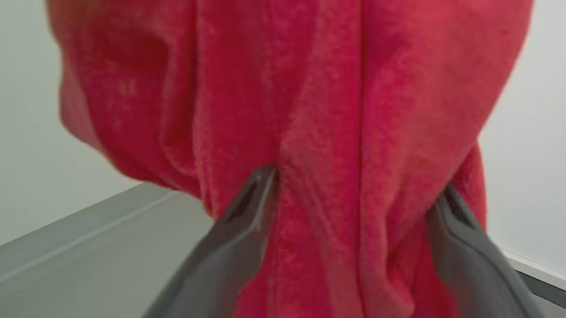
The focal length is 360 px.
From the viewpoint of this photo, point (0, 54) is 0.648 meters away.
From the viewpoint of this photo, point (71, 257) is 0.901 meters away.
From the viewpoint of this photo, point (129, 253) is 0.929 meters away.
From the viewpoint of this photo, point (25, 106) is 0.708 meters away.
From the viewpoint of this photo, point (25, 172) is 0.749 meters away.
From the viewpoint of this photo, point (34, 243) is 0.818 meters away.
